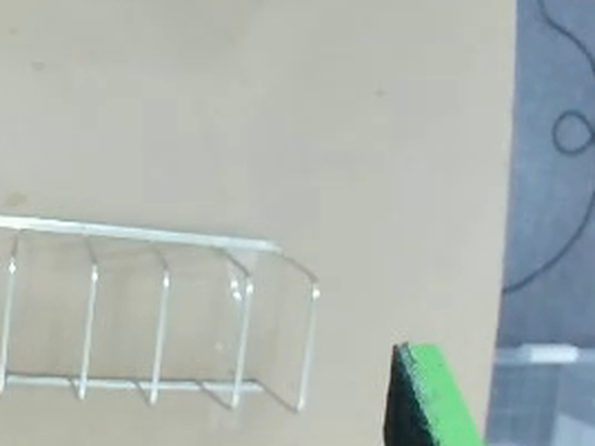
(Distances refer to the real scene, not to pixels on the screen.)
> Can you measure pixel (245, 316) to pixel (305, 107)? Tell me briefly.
Estimated: 5.1 inches.
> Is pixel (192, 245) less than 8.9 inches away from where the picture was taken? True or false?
false
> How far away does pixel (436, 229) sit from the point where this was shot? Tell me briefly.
Pixel (436, 229) sits about 20.2 inches away.
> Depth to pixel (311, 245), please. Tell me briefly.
Around 19.3 inches.
